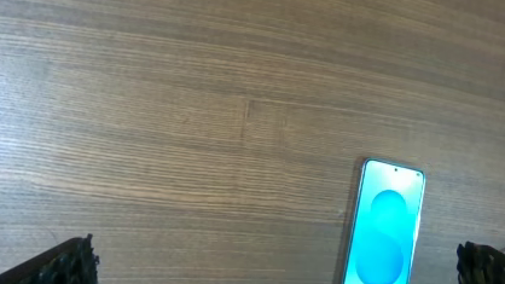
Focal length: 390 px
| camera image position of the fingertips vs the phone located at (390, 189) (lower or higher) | lower |
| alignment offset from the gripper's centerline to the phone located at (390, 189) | right by 10.5 cm, down by 15.8 cm |
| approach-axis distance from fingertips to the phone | 25.0 cm |
